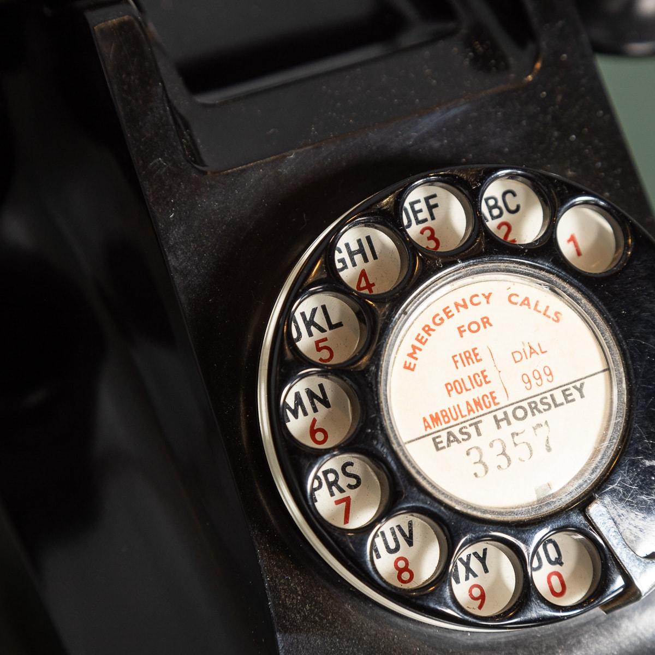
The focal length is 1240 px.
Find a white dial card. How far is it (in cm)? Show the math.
Pixel: (501, 394)
Edge pixels: (442, 282), (562, 502)
Apparent span = √((562 − 442)² + (502 − 282)²) = 251 px
True span ≈ 3.9 cm
Depth = focal length × true span / apparent span = 1240 × 3.9 / 251 = 19.3 cm
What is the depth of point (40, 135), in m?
0.185
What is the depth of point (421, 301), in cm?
19.2
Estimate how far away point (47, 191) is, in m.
0.182
